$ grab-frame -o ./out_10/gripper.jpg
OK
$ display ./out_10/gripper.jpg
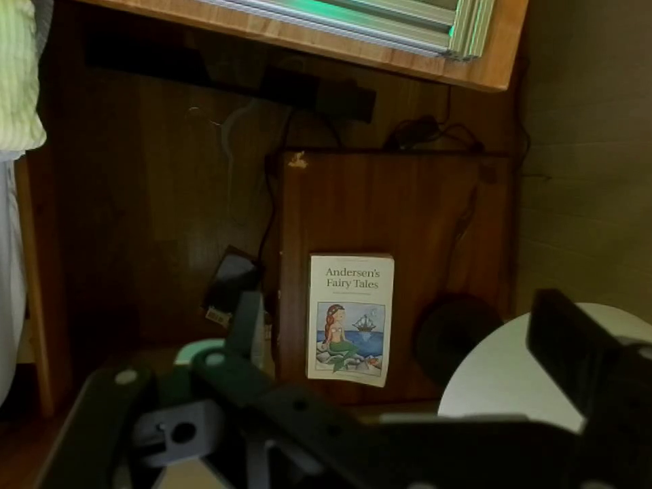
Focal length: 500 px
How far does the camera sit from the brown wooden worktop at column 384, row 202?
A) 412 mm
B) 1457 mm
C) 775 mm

C)

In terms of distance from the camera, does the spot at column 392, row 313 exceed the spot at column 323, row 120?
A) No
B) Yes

A)

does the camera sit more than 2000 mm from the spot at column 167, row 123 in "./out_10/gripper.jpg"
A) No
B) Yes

A)

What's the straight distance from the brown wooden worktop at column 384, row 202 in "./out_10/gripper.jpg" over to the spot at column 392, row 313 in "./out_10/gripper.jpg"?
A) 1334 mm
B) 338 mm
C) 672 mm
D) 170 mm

D)

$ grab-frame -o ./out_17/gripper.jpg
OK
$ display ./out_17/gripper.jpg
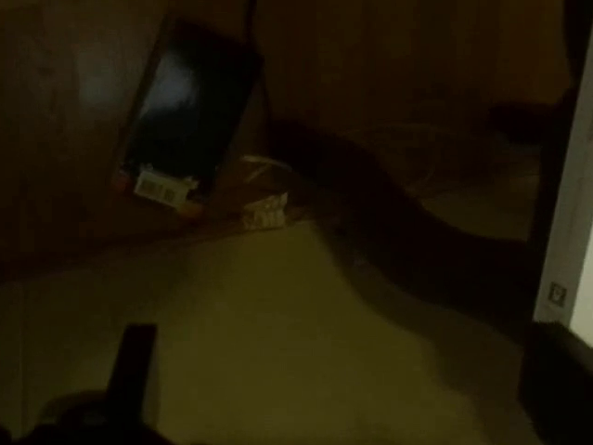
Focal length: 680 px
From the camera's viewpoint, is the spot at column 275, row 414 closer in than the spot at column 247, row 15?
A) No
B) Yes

B)

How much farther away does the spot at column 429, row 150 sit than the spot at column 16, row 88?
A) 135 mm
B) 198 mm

B)

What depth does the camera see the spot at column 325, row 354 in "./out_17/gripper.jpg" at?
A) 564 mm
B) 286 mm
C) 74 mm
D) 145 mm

A)

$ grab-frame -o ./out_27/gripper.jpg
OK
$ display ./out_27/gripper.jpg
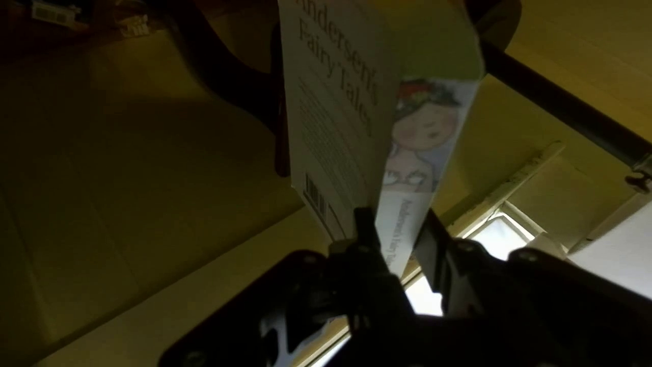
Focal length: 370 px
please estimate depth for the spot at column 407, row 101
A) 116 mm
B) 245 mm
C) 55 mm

A)

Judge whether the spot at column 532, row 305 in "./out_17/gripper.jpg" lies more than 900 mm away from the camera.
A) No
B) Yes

A)

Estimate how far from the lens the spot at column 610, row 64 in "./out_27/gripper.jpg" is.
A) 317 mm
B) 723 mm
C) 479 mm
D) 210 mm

B)

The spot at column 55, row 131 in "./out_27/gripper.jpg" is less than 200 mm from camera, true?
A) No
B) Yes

A)

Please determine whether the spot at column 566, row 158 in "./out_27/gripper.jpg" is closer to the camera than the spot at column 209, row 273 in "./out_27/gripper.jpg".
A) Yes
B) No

B)

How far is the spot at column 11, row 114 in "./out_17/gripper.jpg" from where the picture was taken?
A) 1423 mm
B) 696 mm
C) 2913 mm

B)

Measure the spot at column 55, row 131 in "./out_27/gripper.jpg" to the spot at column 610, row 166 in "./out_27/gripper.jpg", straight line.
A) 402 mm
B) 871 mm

B)

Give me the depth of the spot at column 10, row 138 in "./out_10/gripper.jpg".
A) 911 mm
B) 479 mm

B)

